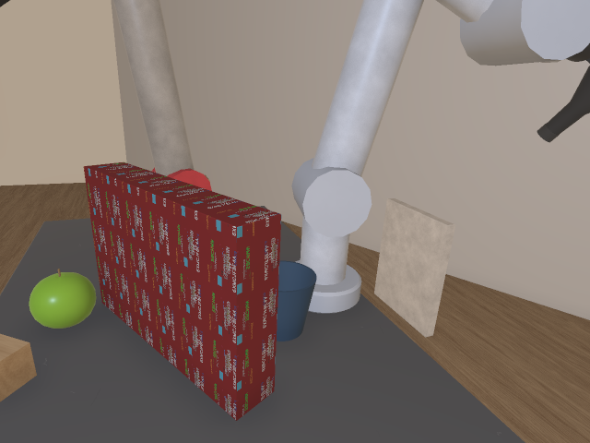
- Report the depth value at the box at (191,277).
- 14.2 in
- Report the depth value at pixel (145,185).
- 15.8 in
- Report the depth value at pixel (91,271).
- 24.9 in
- Report the depth value at pixel (437,54).
- 88.4 in
- Report the depth value at pixel (145,315).
- 17.8 in
- Report the depth value at pixel (68,275).
- 18.9 in
- How far into the scene is pixel (336,301), counting from the camera?
- 21.3 in
